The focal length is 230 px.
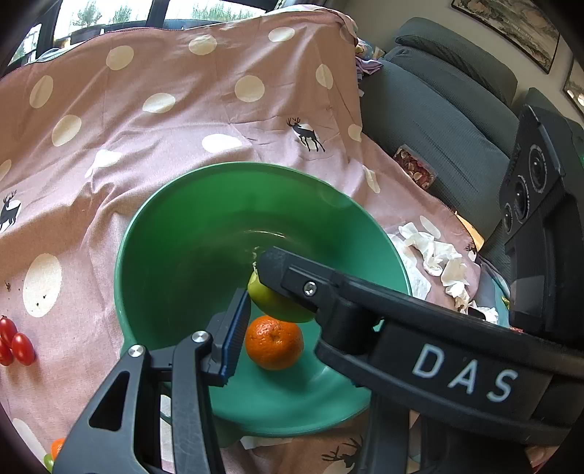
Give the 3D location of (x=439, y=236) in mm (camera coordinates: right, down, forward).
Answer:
(344, -4, 443)

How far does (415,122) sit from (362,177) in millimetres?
331

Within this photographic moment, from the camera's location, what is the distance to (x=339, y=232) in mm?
218

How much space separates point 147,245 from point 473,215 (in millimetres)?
667

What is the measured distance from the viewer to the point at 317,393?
137mm

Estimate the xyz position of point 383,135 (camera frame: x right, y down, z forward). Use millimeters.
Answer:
(253, -286, 537)

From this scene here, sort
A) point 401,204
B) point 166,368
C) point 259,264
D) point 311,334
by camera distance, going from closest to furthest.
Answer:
point 166,368
point 259,264
point 311,334
point 401,204

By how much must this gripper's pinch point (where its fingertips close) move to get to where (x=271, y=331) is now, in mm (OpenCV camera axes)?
(-14, 28, 10)

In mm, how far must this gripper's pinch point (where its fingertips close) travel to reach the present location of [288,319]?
21

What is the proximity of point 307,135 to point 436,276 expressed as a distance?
373mm

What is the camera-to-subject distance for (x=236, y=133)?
36.2cm

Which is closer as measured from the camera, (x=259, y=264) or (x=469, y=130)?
(x=259, y=264)

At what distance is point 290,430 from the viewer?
7.1cm

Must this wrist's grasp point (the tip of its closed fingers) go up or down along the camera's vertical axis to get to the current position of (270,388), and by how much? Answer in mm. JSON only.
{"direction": "down", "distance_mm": 79}

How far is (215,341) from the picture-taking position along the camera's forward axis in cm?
7.6

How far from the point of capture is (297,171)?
20.4 cm

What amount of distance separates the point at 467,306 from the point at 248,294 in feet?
1.353

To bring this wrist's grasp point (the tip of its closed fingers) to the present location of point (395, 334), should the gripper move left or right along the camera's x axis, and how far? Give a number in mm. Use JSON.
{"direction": "right", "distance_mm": 28}

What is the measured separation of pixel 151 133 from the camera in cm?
29.0

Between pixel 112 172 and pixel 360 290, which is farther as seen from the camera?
pixel 112 172

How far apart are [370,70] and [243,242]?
745 millimetres

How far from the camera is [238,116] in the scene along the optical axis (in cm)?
39.6

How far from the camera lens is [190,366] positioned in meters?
0.062

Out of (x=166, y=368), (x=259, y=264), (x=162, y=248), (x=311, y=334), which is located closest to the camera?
(x=166, y=368)

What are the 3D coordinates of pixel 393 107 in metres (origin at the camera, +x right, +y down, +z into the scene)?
(0.300, -0.388, 0.533)

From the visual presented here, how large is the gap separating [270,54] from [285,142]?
24.3 cm

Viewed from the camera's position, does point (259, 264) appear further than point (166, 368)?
Yes
